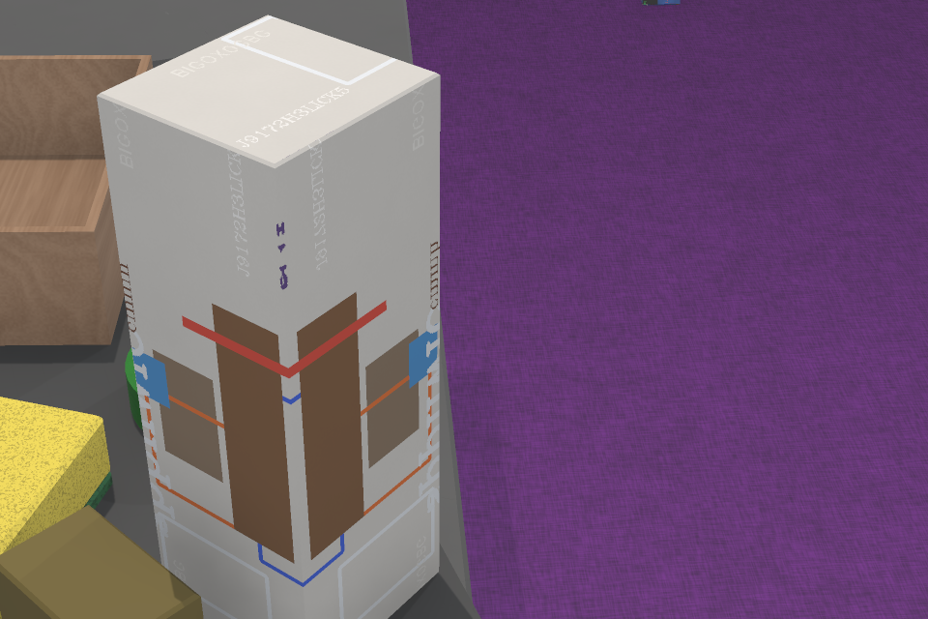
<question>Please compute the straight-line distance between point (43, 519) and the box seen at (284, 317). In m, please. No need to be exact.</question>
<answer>0.17 m.</answer>
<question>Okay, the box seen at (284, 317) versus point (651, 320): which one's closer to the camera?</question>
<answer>The box seen at (284, 317).</answer>
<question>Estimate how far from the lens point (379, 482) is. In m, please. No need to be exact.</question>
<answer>0.49 m.</answer>
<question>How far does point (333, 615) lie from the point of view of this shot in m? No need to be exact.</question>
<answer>0.49 m.</answer>
